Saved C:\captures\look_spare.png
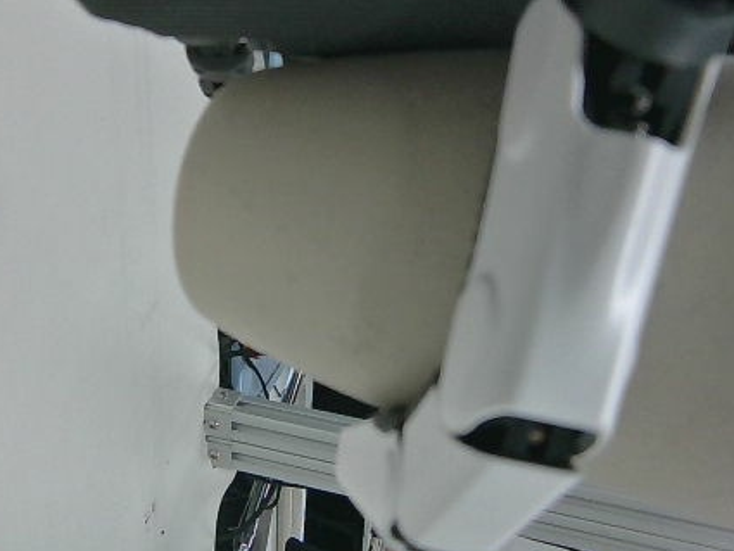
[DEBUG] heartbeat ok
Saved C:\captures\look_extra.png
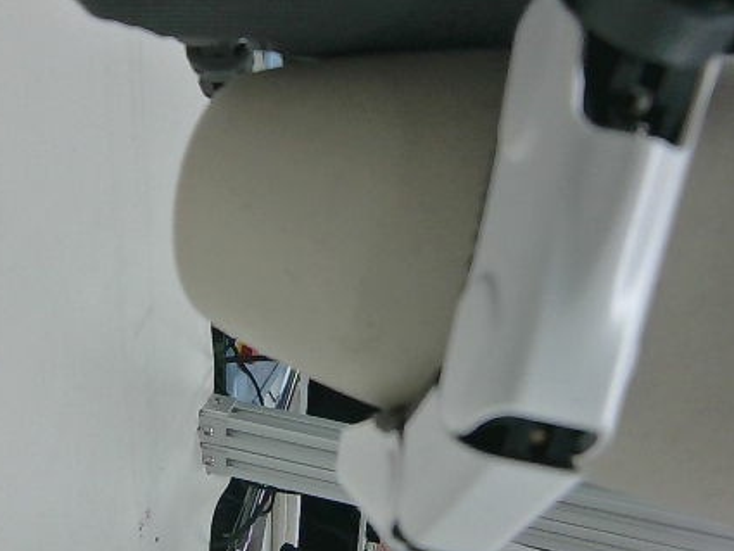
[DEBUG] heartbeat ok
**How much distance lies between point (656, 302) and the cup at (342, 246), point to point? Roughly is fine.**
roughly 40 mm

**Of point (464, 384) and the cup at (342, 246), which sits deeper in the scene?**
the cup at (342, 246)

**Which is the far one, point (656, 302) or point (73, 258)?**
point (73, 258)

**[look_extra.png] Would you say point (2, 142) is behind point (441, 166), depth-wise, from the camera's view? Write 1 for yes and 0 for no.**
1

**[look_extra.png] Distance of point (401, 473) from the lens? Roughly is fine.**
roughly 108 mm

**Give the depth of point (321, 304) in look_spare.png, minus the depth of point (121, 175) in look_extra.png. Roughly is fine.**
-363 mm

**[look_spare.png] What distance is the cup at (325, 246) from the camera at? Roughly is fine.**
roughly 112 mm

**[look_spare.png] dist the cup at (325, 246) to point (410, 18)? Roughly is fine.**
roughly 33 mm

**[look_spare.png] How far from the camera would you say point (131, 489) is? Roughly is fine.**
roughly 562 mm

